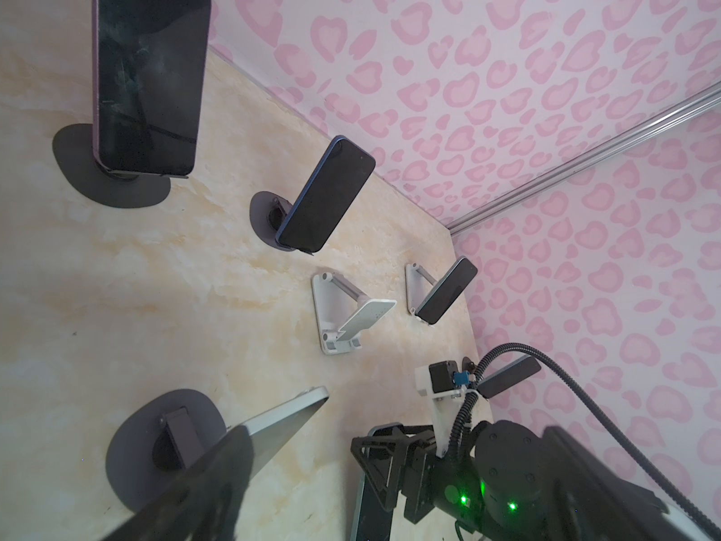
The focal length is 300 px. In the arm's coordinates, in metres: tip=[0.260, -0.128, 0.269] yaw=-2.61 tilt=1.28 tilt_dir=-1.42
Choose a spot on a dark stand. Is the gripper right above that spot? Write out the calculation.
Dark stand: at (116, 190)
Spot straight below the gripper: (113, 484)
Offset right in the picture ≈ -0.094 m
Offset up in the picture ≈ 0.214 m
Picture right, in the arm's axes = (cos(yaw), sin(yaw)) = (cos(-2.61), sin(-2.61)) = (-0.862, -0.507)
Picture up, in the arm's axes = (-sin(yaw), cos(yaw)) = (0.507, -0.862)
Move = offset right × picture right + offset up × picture up = -0.094 × (-0.862, -0.507) + 0.214 × (0.507, -0.862) = (0.190, -0.137) m
Target = tip + move = (0.260, -0.128) + (0.190, -0.137) = (0.450, -0.265) m
Distance to move = √(0.190² + (-0.137)²) = 0.234 m
Lined up (within 0.02 m)? 0.234 ≥ 0.02, so no
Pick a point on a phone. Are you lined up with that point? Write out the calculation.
Phone: at (149, 36)
Spot straight below the gripper: (113, 484)
Offset right in the picture ≈ -0.126 m, after correcting for the viewing angle (in raw pixels, the point is right of the landing spot)
Offset up in the picture ≈ 0.250 m
Picture right, in the arm's axes = (cos(yaw), sin(yaw)) = (cos(-2.61), sin(-2.61)) = (-0.862, -0.507)
Picture up, in the arm's axes = (-sin(yaw), cos(yaw)) = (0.507, -0.862)
Move = offset right × picture right + offset up × picture up = -0.126 × (-0.862, -0.507) + 0.250 × (0.507, -0.862) = (0.235, -0.152) m
Target = tip + move = (0.260, -0.128) + (0.235, -0.152) = (0.495, -0.280) m
Distance to move = √(0.235² + (-0.152)²) = 0.280 m
Lined up (within 0.02 m)? 0.280 ≥ 0.02, so no
